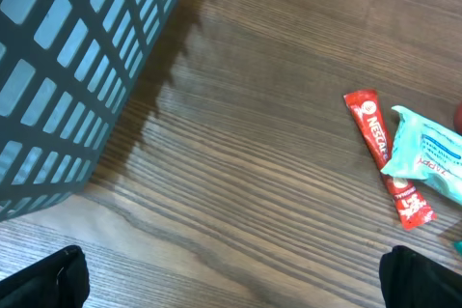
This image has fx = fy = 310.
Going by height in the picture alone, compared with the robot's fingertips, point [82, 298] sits lower.
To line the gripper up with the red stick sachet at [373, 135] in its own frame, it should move 14.2 cm right and 5.8 cm down.
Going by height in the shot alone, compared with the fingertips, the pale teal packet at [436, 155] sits higher.
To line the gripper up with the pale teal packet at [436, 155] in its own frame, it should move 19.4 cm right and 6.6 cm down.
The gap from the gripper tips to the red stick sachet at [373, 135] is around 28.0 cm.
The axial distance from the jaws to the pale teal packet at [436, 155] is 20.2 cm.
